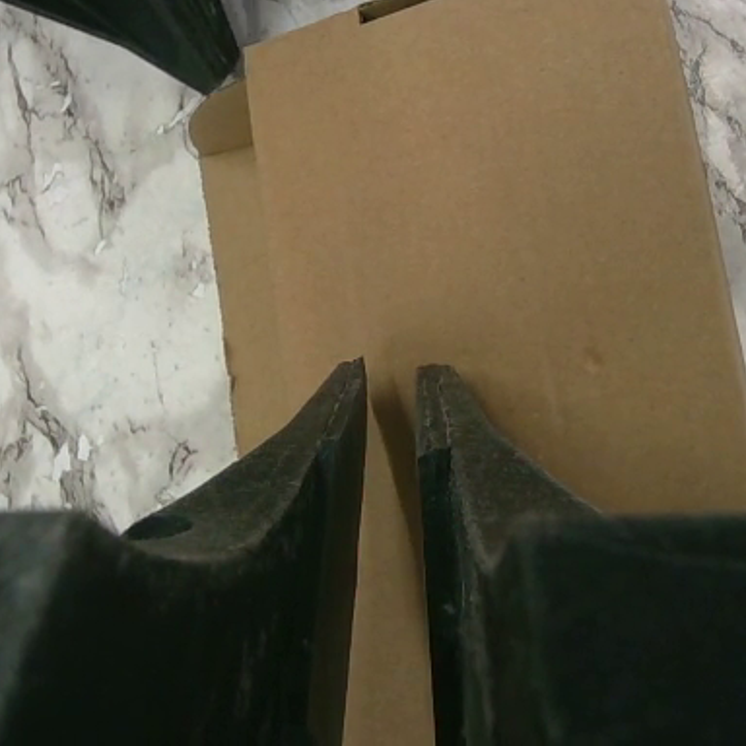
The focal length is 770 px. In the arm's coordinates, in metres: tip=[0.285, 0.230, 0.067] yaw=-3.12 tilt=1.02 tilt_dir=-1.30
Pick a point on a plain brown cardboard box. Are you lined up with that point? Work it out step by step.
Plain brown cardboard box: pixel (469, 191)
Spot straight below the gripper: (404, 376)
Offset right in the picture ≈ 0.015 m
Offset up in the picture ≈ 0.037 m
Picture right, in the arm's axes = (cos(yaw), sin(yaw)) = (cos(-3.12), sin(-3.12)) = (-1.000, -0.022)
Picture up, in the arm's axes = (-sin(yaw), cos(yaw)) = (0.022, -1.000)
Move = offset right · picture right + offset up · picture up = 0.015 · (-1.000, -0.022) + 0.037 · (0.022, -1.000) = (-0.014, -0.037) m
Target = tip + move = (0.285, 0.230) + (-0.014, -0.037) = (0.271, 0.193) m
Distance to move = √((-0.014)² + (-0.037)²) = 0.040 m
Lined up (within 0.02 m)? 0.040 ≥ 0.02, so no
